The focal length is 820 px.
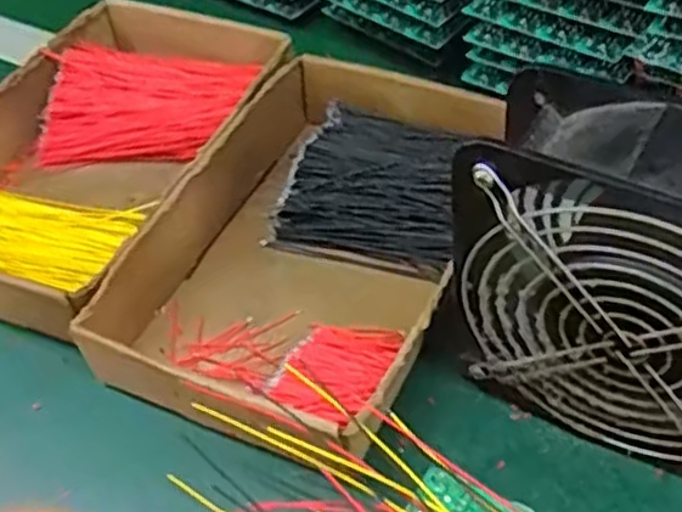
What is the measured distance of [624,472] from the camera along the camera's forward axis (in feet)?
1.166

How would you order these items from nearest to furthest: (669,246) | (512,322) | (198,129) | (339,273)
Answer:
(669,246)
(512,322)
(339,273)
(198,129)

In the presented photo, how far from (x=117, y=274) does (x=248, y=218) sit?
0.319 feet

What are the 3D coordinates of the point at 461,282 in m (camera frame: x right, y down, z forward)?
(0.050, 0.011, 0.337)

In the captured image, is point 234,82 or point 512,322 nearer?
point 512,322

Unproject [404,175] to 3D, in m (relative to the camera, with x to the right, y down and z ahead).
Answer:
(0.036, -0.045, 0.463)

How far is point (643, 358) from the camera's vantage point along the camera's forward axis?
1.014 ft

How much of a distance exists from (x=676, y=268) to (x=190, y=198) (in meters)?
0.266

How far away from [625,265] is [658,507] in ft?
0.409

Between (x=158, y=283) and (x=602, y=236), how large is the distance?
0.248 meters

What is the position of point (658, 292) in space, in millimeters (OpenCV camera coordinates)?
(112, 13, 282)

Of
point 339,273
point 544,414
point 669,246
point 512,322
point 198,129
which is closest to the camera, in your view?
point 669,246

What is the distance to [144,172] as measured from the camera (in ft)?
1.741

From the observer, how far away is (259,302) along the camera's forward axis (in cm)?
44.5

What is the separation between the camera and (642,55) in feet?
1.489

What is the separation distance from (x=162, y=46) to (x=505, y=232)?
0.355m

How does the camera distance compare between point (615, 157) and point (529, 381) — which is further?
point (529, 381)

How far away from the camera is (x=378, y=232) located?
457mm

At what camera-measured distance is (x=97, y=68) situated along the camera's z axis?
55.4 cm

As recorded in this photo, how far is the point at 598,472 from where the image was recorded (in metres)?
0.358

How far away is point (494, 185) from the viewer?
0.292m

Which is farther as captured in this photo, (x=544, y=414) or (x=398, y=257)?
(x=398, y=257)

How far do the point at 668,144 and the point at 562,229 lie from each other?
45mm
